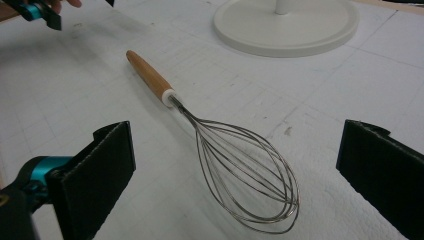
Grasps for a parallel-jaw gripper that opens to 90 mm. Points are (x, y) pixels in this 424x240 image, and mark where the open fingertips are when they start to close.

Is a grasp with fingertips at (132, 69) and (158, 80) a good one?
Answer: No

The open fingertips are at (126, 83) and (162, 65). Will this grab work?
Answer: Yes

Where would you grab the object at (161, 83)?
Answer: [[140, 96], [172, 79]]

